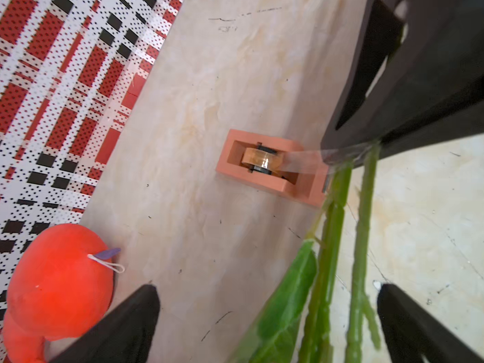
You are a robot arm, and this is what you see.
(1) In gripper coordinates, how is the small roll at pixel column 257, row 157 offset from the fingertips (m)? A rough figure will do. Positive means right and up and forward.
Solution: -0.01, +0.00, +0.12
(2) How far from the tips of my gripper is the orange plush at pixel column 61, row 284 (m)? A rough figure will do.
Solution: 0.29
